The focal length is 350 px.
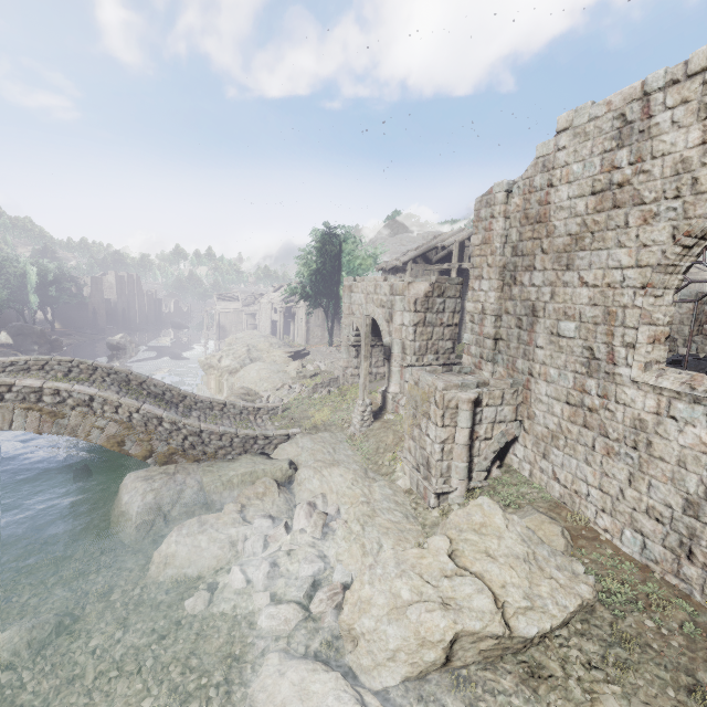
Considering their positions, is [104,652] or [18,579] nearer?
[104,652]

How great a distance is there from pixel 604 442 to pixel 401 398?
8519 mm

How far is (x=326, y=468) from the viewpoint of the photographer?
492 inches

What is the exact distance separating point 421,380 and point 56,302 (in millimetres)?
64414

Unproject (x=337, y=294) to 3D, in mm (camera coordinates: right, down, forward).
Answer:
(-1732, -6390, 38219)

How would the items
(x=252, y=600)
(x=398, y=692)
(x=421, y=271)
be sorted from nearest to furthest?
(x=398, y=692)
(x=252, y=600)
(x=421, y=271)

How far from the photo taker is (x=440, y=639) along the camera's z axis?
221 inches

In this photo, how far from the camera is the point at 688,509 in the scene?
6562 millimetres

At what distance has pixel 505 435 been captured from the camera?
1024cm

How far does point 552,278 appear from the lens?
362 inches

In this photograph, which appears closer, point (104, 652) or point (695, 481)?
point (695, 481)

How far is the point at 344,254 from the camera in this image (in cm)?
3706

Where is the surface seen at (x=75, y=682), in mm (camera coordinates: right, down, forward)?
(-5523, 6533, 7027)

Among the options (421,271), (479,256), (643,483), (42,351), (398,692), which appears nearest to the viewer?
(398,692)

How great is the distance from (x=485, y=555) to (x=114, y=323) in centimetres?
9105

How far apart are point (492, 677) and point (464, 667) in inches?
17.8

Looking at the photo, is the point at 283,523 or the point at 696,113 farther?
the point at 283,523

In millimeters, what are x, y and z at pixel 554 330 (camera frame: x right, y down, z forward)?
(5229, -591, 9219)

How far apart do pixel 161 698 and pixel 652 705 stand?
323 inches

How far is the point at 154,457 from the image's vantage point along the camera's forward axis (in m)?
13.2

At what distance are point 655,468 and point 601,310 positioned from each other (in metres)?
3.45

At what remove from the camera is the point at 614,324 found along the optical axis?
7.80 m

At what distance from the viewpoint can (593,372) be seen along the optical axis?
27.2ft
